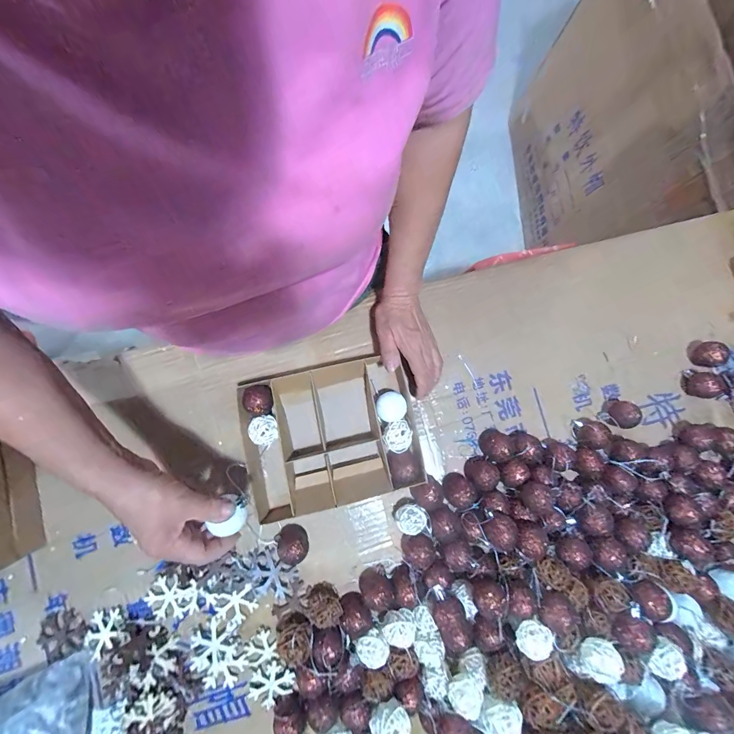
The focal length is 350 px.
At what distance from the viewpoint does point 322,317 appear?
41.4 cm

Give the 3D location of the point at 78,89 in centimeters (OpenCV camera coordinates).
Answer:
(-11.3, -10.9, 13.6)

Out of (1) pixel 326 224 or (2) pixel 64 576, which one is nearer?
(1) pixel 326 224

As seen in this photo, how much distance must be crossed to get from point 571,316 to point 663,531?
352 millimetres

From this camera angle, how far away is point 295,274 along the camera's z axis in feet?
0.751

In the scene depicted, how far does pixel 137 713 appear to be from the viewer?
381mm

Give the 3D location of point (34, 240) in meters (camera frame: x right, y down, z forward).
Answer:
(-0.161, -0.061, 0.168)

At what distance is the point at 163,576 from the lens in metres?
0.420

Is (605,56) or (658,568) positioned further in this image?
(605,56)

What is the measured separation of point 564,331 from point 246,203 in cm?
62.0

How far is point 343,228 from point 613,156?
39.74 inches

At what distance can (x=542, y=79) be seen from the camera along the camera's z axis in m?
1.109

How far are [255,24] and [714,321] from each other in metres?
0.658

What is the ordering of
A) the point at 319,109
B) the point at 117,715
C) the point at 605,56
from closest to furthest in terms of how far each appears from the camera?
the point at 319,109
the point at 117,715
the point at 605,56

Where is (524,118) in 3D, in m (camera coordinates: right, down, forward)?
(0.543, -0.857, 1.194)

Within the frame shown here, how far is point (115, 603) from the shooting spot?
0.417 meters

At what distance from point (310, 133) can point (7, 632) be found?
2.072ft

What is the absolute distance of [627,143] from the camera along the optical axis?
81.9 cm

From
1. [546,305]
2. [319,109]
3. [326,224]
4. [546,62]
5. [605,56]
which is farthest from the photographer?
[546,62]

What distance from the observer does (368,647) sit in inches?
15.68

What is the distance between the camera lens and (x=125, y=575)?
42.4 cm

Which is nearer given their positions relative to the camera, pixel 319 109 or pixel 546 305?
pixel 319 109

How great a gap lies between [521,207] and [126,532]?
4.770 ft
